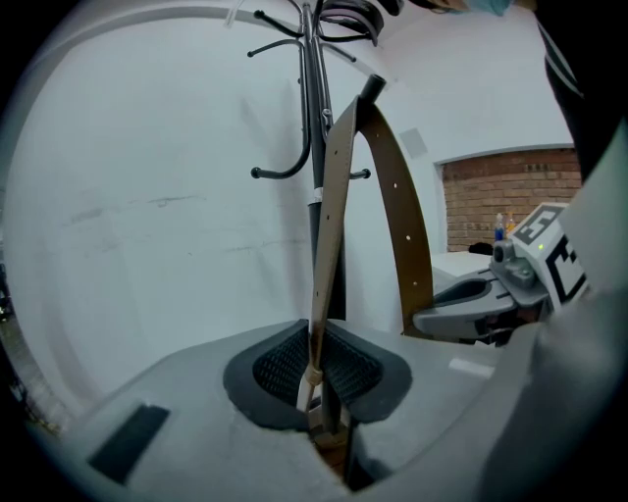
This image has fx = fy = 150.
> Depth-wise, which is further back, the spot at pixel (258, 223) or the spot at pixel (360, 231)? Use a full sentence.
In terms of distance to the camera, between the spot at pixel (258, 223) and the spot at pixel (360, 231) the larger belongs to the spot at pixel (360, 231).
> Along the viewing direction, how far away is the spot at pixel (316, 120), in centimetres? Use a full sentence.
Relative to the camera, the spot at pixel (316, 120) sits at a depth of 17.1 centimeters.
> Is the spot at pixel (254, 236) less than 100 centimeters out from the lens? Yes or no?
Yes
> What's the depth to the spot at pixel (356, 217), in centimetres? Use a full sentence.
The spot at pixel (356, 217) is at a depth of 63.7 centimeters.
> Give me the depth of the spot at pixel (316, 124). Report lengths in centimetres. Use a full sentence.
The spot at pixel (316, 124) sits 17.2 centimeters from the camera.
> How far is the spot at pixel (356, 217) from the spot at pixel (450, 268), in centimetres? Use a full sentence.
The distance from the spot at pixel (356, 217) to the spot at pixel (450, 268) is 46.2 centimeters.
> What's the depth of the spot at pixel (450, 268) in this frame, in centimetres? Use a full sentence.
The spot at pixel (450, 268) is at a depth of 48.3 centimeters.
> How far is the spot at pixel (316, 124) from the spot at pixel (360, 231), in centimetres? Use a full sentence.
The Euclidean distance from the spot at pixel (316, 124) to the spot at pixel (360, 231) measures 53.2 centimeters.
